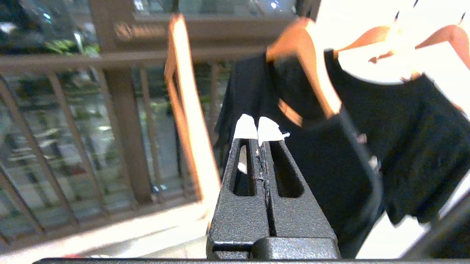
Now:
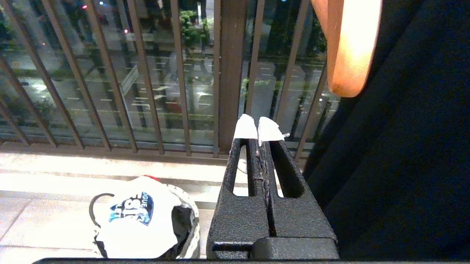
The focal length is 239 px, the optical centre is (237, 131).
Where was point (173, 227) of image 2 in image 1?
out of view
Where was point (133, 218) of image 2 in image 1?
out of view
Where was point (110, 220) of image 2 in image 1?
out of view
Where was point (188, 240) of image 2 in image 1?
out of view
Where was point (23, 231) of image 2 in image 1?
out of view
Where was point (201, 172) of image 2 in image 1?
[125, 230]
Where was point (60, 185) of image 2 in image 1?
out of view
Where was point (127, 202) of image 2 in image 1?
out of view
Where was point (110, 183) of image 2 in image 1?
out of view
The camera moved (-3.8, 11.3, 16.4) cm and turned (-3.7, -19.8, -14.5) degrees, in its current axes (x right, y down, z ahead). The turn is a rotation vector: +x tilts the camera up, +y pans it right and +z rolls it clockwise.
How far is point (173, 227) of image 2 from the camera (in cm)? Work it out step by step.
Match in image 1: out of view, so can't triangulate
Estimated depth ≈ 79.3 cm
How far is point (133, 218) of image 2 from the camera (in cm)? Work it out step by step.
Match in image 1: out of view, so can't triangulate
Estimated depth ≈ 75.3 cm
